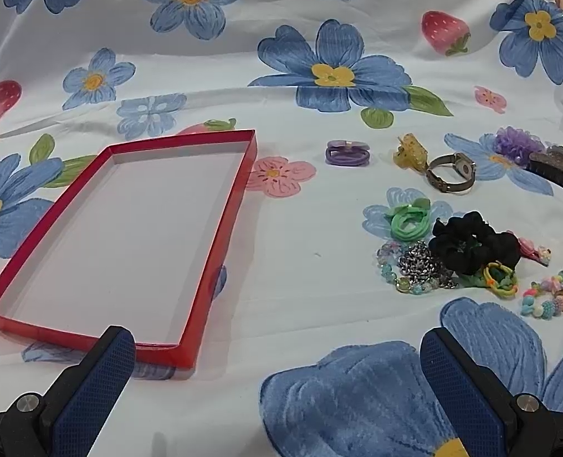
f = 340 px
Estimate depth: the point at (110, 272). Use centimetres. 27.3 centimetres or so.
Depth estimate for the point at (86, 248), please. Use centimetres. Approximately 29.6 centimetres.
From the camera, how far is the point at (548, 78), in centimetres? It's roughly 51.9 centimetres from the lens.
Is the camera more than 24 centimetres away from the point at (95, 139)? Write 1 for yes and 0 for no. 1
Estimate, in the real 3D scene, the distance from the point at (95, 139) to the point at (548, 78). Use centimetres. About 88.8 centimetres apart.
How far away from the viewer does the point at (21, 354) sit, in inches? It's 7.6 inches away.
